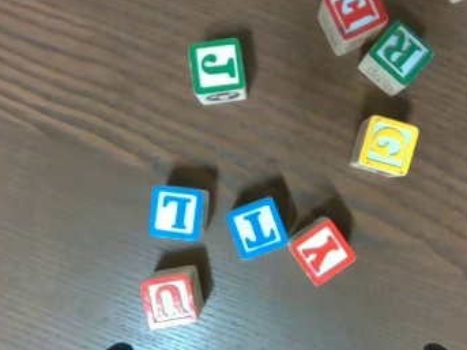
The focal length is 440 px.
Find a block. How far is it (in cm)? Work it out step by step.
Location: (353, 15)
Edges: (323, 29), (380, 1)
Span in pixels = sqrt((380 - 323)**2 + (29 - 1)**2) = 64 px
Actual span ~ 3.7 cm
Depth = focal length * actual span / span in pixels = 440 * 3.7 / 64 = 25.4 cm
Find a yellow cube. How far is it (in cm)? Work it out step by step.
Location: (383, 153)
Edges: (358, 138), (412, 154)
Span in pixels = sqrt((412 - 358)**2 + (154 - 138)**2) = 56 px
Actual span ~ 3.3 cm
Depth = focal length * actual span / span in pixels = 440 * 3.3 / 56 = 25.9 cm
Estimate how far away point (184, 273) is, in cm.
26.7
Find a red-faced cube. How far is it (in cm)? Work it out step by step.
Location: (170, 289)
Edges: (144, 302), (201, 292)
Span in pixels = sqrt((201 - 144)**2 + (302 - 292)**2) = 58 px
Actual span ~ 3.4 cm
Depth = focal length * actual span / span in pixels = 440 * 3.4 / 58 = 25.8 cm
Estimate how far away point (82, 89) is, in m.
0.288
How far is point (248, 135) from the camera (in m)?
0.290
